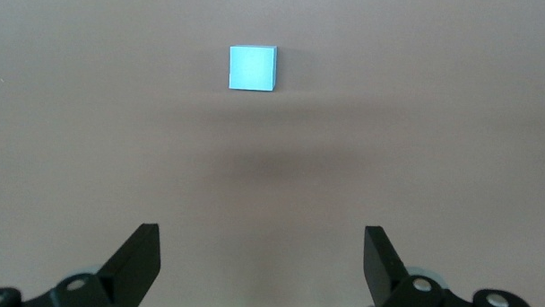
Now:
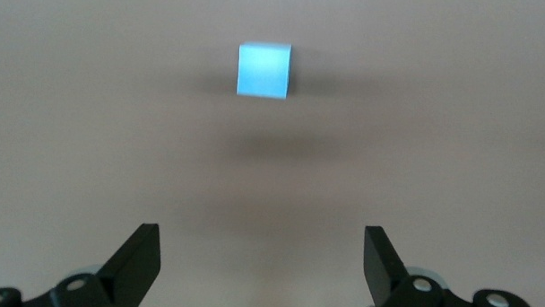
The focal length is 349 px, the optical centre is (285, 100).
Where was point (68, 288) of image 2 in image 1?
on the gripper
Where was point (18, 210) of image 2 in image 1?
[32, 206]
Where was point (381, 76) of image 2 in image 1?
[357, 71]
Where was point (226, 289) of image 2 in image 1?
[225, 276]
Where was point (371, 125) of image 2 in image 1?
[351, 115]
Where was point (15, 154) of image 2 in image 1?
[31, 154]
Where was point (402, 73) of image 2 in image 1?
[375, 67]
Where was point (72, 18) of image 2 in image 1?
[83, 28]
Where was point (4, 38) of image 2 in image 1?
[23, 48]
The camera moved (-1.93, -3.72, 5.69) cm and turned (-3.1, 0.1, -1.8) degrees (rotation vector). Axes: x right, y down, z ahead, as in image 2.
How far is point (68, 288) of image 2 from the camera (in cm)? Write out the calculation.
Same point in image 1: it moves with the camera, so can't triangulate
Depth by eye ≈ 10.3 cm
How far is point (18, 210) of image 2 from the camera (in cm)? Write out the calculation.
Same point in image 1: (32, 206)
Lens distortion: small
Corrected for the turn = (32, 206) rotated by (3.1, -0.1, 1.8) degrees = (32, 178)
Shift in y = 178 - 210 = -32 px
Pixels from centre = 178 - 100 = 78 px
Depth = (focal length * move down - pixels from centre * move ahead) / shift = (349 * (-3.72) - 78 * 5.69) / (-32) = (-1298.28 - 443.82) / (-32) = -1742.1 / (-32) = 54.4 cm
